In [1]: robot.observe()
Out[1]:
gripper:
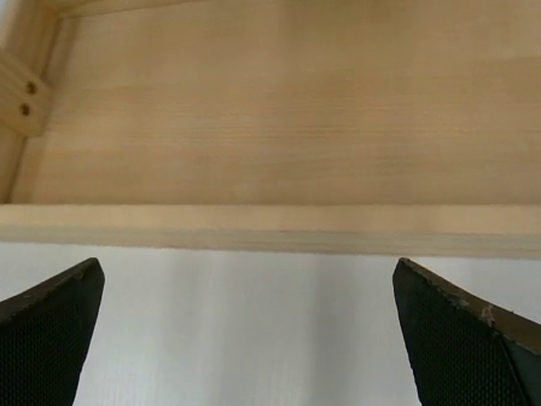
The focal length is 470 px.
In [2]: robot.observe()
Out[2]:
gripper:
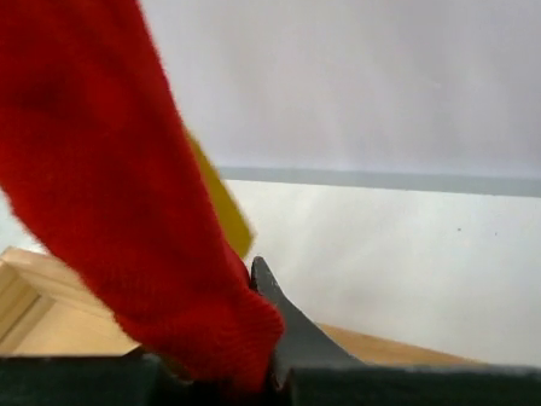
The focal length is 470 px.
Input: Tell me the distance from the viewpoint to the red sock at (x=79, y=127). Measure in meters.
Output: 0.056
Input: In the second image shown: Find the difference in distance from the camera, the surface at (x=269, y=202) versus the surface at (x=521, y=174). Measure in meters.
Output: 0.068
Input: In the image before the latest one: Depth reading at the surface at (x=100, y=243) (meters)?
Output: 0.345
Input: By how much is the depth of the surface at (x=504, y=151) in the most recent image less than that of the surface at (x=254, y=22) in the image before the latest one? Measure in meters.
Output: 0.053
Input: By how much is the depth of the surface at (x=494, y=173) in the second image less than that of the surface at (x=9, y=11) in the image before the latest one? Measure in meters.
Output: 0.056
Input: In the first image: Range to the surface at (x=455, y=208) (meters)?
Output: 0.248
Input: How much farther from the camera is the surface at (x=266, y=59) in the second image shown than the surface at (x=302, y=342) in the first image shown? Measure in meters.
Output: 0.076
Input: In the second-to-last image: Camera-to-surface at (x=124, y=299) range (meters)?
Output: 0.335
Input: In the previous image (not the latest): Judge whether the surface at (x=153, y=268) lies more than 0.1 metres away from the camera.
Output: Yes.
